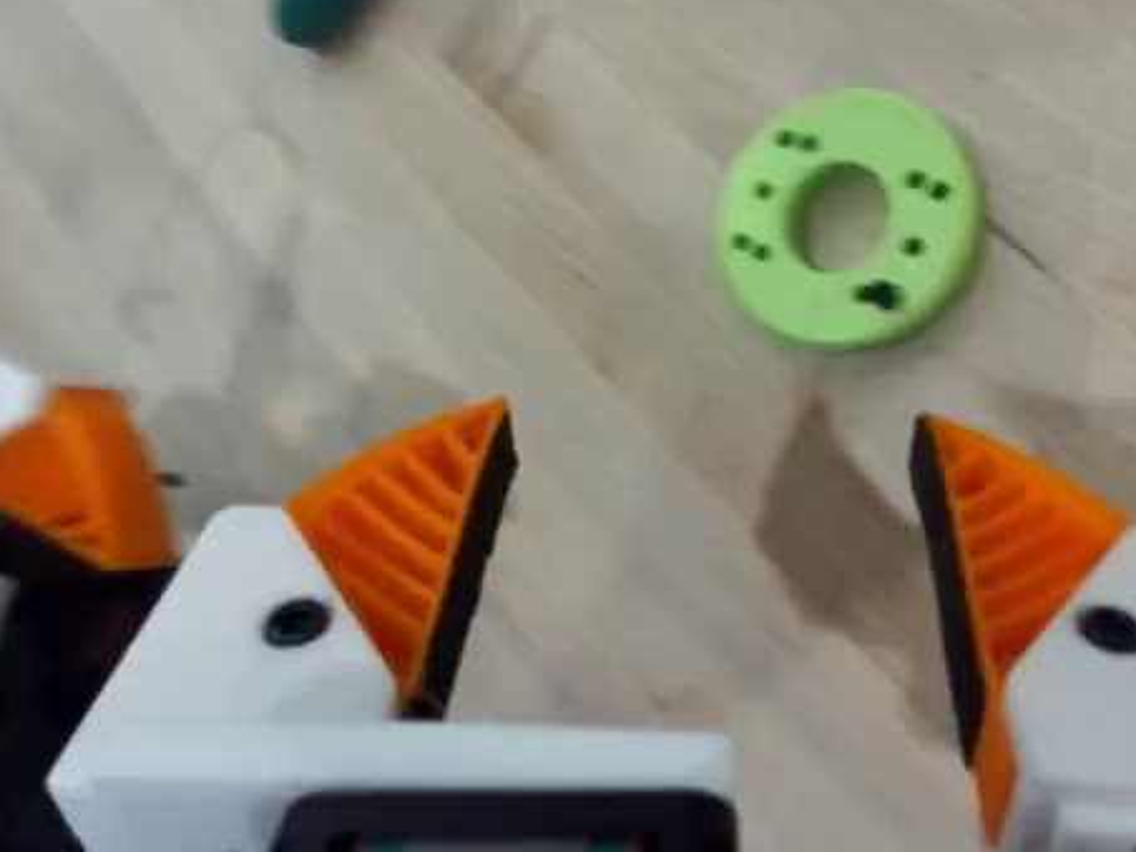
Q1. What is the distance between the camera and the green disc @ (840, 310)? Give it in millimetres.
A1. 310 millimetres

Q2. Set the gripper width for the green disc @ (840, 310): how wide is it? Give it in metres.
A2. 0.09 metres

